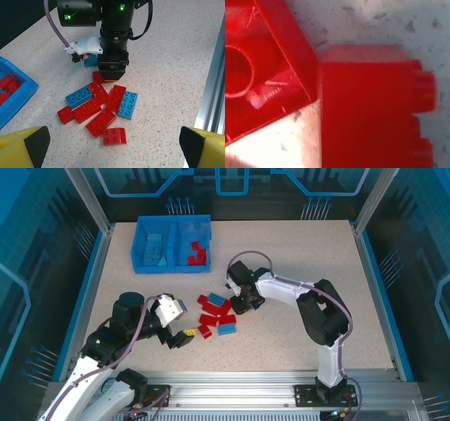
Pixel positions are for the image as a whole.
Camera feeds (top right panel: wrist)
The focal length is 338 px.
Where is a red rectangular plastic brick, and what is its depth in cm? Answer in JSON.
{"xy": [370, 131], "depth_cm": 7.1}
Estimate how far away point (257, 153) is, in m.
0.106
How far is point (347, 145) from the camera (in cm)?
7.2
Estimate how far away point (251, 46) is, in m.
0.079
